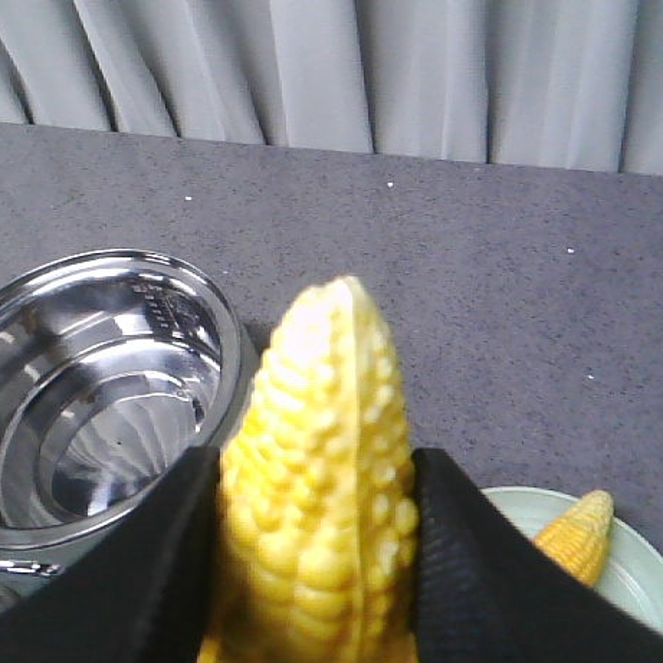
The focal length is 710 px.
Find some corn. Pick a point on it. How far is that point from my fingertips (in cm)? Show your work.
Where the fingertips would meet: at (319, 500), depth ≈ 12.0 cm
Corn: at (315, 547), depth ≈ 9.9 cm
Forward = object depth − fingertip depth = 9.9 − 12.0 = -2.1 cm
Right of the fingertips ≈ -0.1 cm
Down from the fingertips ≈ 0.1 cm
Straight-line distance = √(forward² + right² + down²) = √((-2.1)² + (-0.1)² + 0.1²) = 2.1 cm
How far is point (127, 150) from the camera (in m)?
0.850
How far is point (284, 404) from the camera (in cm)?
10.1
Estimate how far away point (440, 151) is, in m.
0.743
